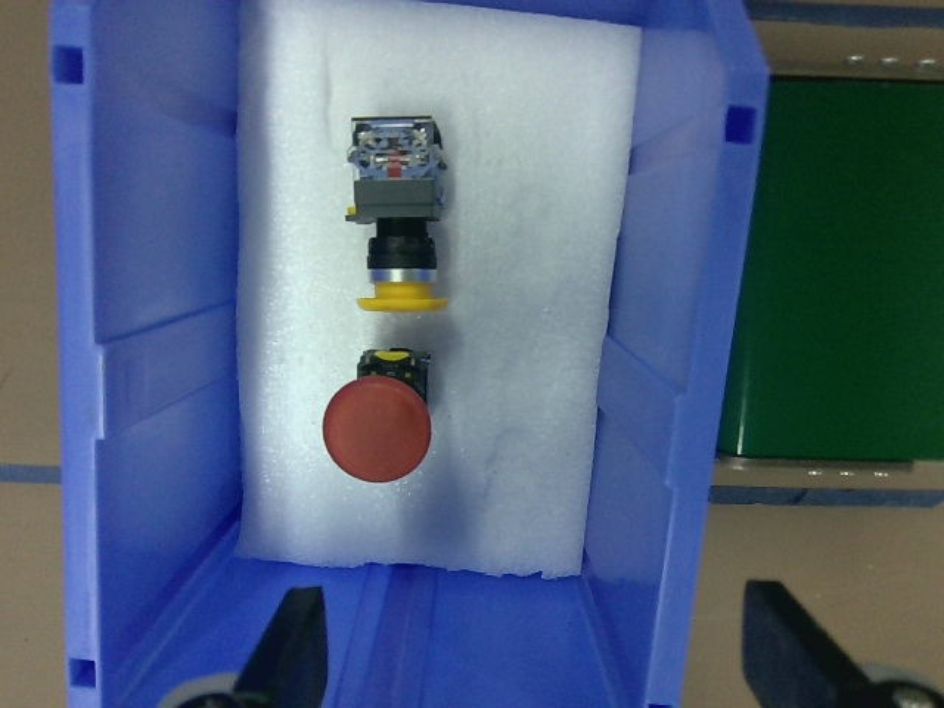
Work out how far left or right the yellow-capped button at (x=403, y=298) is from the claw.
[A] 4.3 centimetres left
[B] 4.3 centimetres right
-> A
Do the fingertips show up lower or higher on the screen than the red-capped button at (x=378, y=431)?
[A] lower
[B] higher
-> A
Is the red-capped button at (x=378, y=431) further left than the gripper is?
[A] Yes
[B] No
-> A
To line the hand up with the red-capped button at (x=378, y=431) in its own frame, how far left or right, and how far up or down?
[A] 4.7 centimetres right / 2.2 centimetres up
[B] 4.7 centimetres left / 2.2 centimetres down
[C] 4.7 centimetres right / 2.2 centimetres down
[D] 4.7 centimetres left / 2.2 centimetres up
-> D
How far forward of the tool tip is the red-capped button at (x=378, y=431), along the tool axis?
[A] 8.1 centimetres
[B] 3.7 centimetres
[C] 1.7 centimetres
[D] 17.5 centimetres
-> A
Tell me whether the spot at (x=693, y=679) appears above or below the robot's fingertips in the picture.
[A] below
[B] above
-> A
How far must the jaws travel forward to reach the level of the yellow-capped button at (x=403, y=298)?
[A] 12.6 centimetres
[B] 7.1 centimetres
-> A
